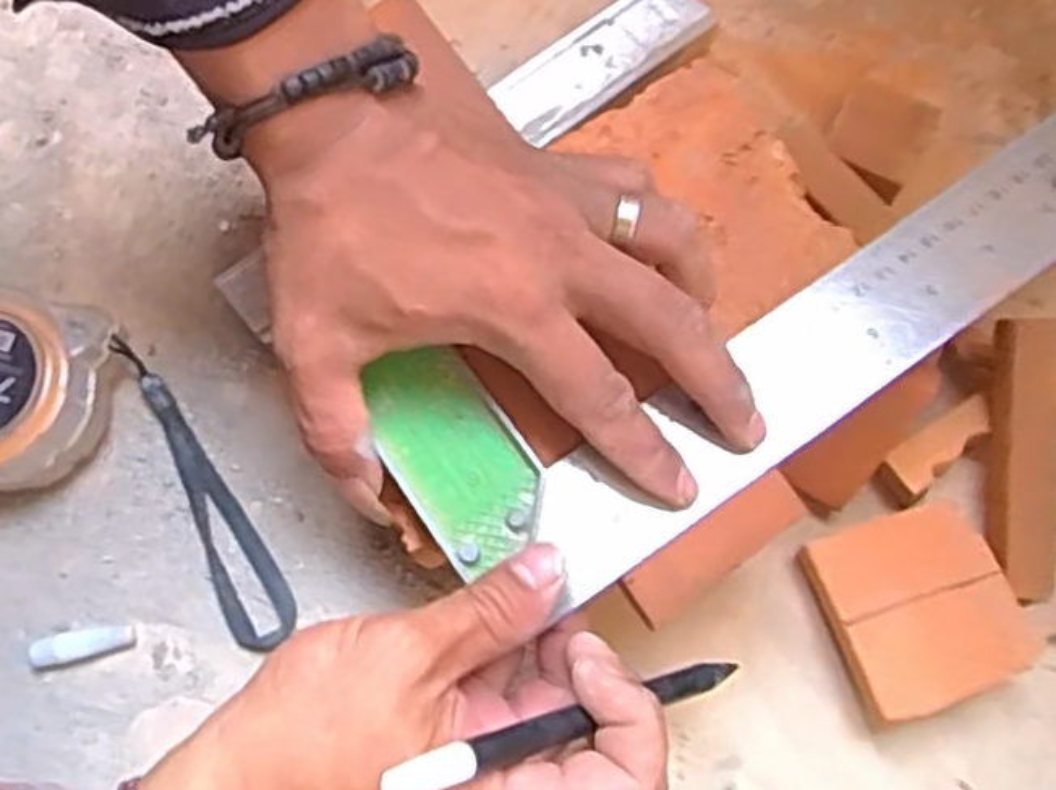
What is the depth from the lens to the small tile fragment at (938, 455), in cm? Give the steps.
Opposite edges: (887, 492), (985, 397)
True size across the line of sight ≈ 5.1 cm
Size in pixels = √((985 − 887)² + (492 − 397)²) = 136 px
Focal length ≈ 1020 px
Depth = focal length × true size ÷ size in pixels = 1020 × 5.1 ÷ 136 = 38.2 cm
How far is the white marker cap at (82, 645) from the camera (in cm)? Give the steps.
Opposite edges: (28, 658), (136, 630)
True size across the line of sight ≈ 4.1 cm
Size in pixels = √((136 − 28)² + (658 − 630)²) = 112 px
Depth = focal length × true size ÷ size in pixels = 1020 × 4.1 ÷ 112 = 37.3 cm
